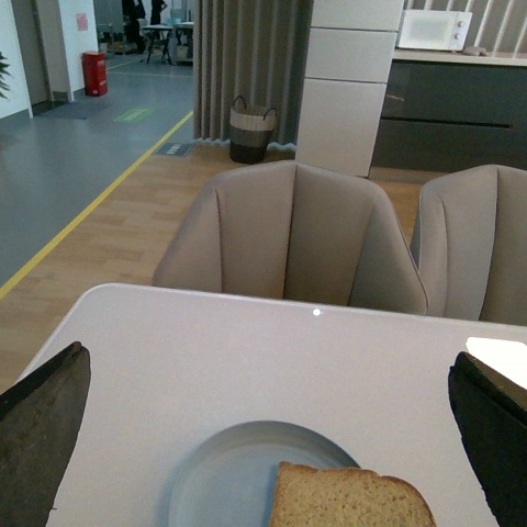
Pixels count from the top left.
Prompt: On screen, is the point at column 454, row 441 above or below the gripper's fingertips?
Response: In the camera image, the point at column 454, row 441 is below the gripper's fingertips.

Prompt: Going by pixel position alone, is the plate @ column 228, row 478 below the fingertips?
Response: Yes.

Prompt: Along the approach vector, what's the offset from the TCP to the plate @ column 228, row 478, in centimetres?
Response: About 19.7 cm, forward only.

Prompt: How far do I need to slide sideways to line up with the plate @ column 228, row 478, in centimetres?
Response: Around 0.8 cm left.

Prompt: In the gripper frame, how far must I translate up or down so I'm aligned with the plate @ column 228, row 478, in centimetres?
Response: 33.0 cm down in the tool frame.

